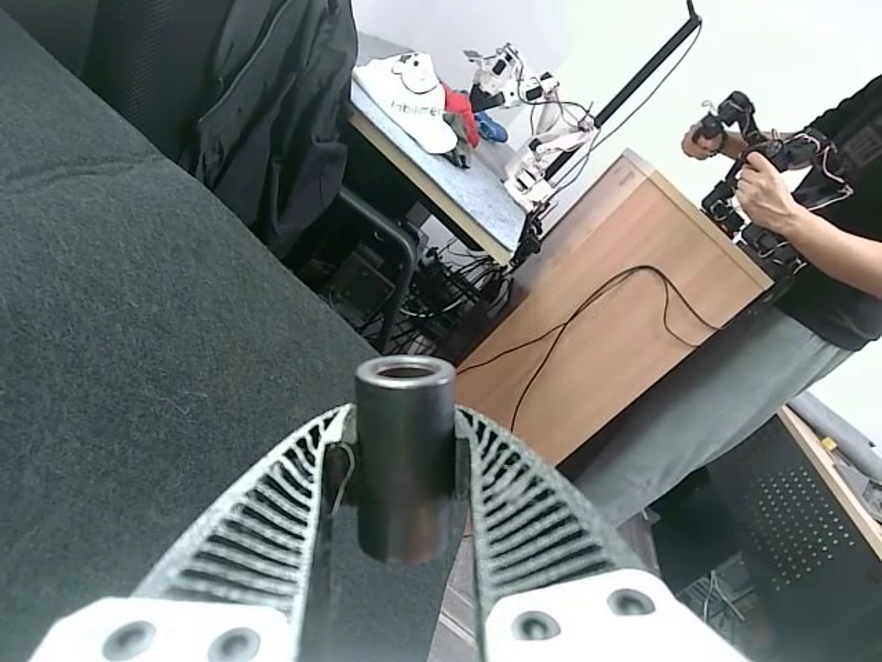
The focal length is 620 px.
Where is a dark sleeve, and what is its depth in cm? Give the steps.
Position in the image: (404, 469)
Edges: (356, 458), (455, 458)
Apparent span = 455 − 356 = 99 px
Physical span ≈ 2.0 cm
Depth = focal length × physical span ÷ apparent span = 620 × 2.0 ÷ 99 = 12.5 cm
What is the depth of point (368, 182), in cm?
129.8
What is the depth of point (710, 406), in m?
1.439
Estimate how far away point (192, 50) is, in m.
0.637
